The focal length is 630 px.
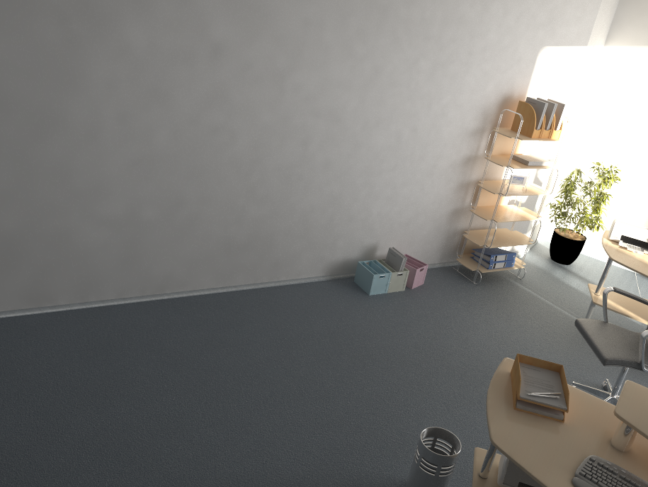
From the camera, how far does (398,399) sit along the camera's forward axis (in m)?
3.99

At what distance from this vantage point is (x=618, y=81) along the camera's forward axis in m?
6.34

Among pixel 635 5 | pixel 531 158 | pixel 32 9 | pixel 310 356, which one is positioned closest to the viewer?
pixel 32 9

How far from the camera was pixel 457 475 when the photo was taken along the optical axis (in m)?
3.45

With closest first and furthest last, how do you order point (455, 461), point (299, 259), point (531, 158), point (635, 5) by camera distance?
1. point (455, 461)
2. point (299, 259)
3. point (531, 158)
4. point (635, 5)

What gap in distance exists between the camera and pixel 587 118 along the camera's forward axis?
6587mm

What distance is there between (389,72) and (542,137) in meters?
1.56

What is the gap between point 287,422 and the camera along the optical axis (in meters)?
3.62

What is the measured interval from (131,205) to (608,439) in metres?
3.14

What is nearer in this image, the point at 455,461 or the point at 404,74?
the point at 455,461

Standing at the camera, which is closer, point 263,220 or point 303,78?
point 303,78

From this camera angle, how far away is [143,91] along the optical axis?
393cm

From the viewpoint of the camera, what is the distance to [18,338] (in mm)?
3916

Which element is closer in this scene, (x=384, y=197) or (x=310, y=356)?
(x=310, y=356)

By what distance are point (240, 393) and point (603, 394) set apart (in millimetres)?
2456

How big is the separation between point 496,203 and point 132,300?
10.2 ft

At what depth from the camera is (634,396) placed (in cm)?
283

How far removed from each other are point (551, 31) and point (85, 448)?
15.8 feet

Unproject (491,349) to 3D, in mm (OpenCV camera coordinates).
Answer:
(1265, 803, 4738)

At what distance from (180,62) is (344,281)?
2.29m

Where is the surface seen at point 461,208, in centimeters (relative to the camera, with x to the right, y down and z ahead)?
(127, -33, 580)

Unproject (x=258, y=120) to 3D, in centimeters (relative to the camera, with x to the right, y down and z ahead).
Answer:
(-46, -86, 441)

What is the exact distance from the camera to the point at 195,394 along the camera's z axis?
3.71 metres
